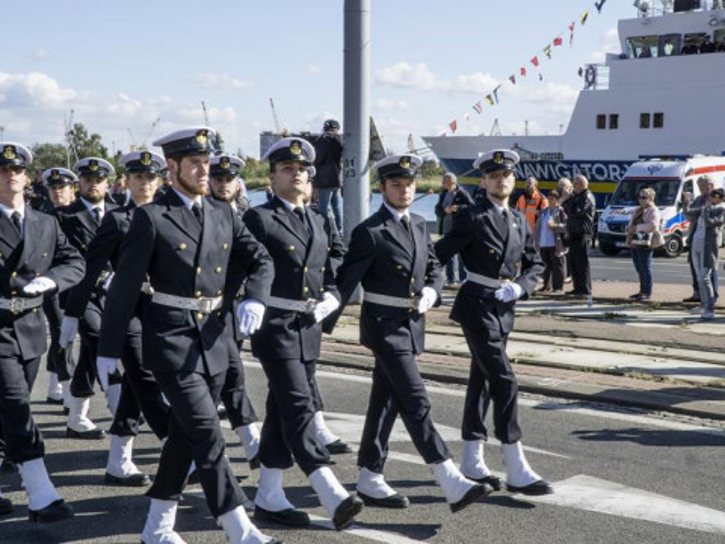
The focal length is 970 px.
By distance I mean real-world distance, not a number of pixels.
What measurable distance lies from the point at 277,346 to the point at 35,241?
155 centimetres

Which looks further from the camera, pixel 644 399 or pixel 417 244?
pixel 644 399

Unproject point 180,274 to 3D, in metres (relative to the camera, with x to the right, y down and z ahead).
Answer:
(-0.89, 0.01, 4.71)

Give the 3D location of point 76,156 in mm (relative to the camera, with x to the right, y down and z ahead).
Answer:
(-16048, -6482, 53547)

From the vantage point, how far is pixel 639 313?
13471 mm

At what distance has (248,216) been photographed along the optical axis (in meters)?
5.79

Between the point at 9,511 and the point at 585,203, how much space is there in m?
11.4

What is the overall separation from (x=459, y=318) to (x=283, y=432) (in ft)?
4.60

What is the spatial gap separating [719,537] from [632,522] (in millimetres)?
449

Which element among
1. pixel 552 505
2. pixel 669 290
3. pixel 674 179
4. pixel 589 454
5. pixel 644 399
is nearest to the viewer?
pixel 552 505

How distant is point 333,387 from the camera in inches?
354

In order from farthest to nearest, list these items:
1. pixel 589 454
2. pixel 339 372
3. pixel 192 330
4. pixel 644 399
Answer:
pixel 339 372 > pixel 644 399 > pixel 589 454 > pixel 192 330

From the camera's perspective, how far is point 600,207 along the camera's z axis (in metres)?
33.8

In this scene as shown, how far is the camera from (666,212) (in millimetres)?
24835

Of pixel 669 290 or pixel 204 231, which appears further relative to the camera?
pixel 669 290

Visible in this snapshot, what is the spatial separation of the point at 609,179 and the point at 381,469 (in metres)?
29.7

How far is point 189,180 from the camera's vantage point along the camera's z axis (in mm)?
4820

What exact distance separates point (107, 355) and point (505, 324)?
254 centimetres

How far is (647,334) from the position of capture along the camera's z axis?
11.6 metres

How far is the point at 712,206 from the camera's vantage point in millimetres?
13425

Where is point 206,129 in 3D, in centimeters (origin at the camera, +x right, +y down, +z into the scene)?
(-79, -72, 485)

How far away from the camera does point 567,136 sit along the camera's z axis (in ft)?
122

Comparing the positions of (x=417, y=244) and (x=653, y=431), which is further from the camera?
(x=653, y=431)
